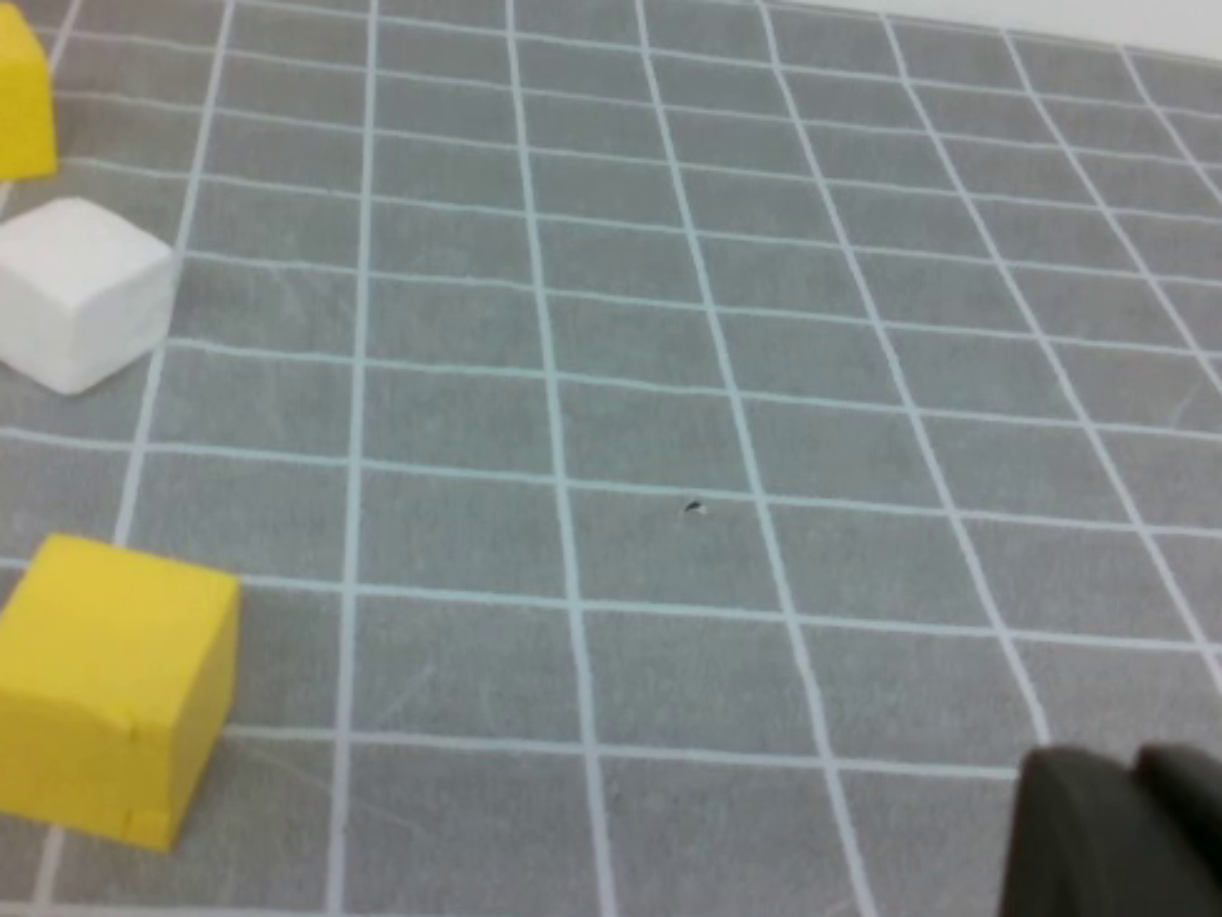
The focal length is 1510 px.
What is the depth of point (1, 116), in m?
0.388
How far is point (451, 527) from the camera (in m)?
0.330
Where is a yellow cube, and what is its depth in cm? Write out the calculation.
Position in the image: (98, 687)
Edges: (63, 826), (132, 551)
Span in the image = √((132 − 63)² + (826 − 551)²) = 284 px
True span ≈ 4.7 cm
Depth = focal length × true span / span in the image = 1510 × 4.7 / 284 = 25.0 cm
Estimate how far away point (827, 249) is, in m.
0.444
